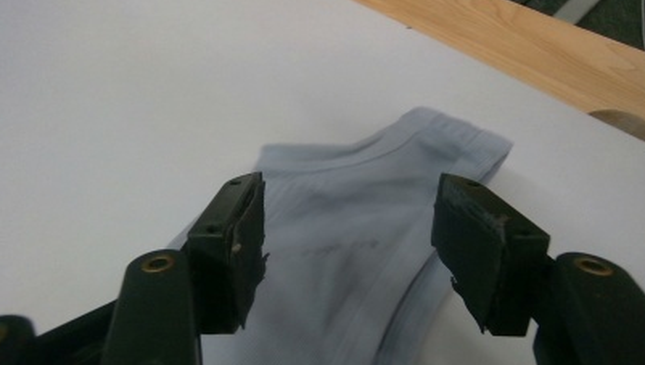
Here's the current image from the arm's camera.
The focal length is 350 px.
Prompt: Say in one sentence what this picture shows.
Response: A pale blue-grey piece of fabric lies on a white surface between two black gripper fingers.

Prompt: Check which of the point at column 282, row 208 and the point at column 47, row 100 is farther from the camera. Format: JSON
Response: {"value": "point at column 47, row 100"}

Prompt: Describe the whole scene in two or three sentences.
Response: A light blue-grey cloth item, which looks like a garment, lies on a white surface. Two dark gripper fingers reach in from the lower left and lower right, on either side of it. A strip of light wood runs across the top right corner, with a dark green area beyond it.

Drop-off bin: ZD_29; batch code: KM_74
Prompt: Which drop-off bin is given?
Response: ZD_29

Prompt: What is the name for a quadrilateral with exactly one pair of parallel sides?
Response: It is called a trapezoid, or a trapezium in British English.

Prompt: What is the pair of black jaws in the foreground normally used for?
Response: Gripping and picking things up

Prompt: Would you say the point at column 277, row 49 is behind the garment @ column 359, row 222, depth-wise, from the camera's view? Format: JSON
Response: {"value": true}

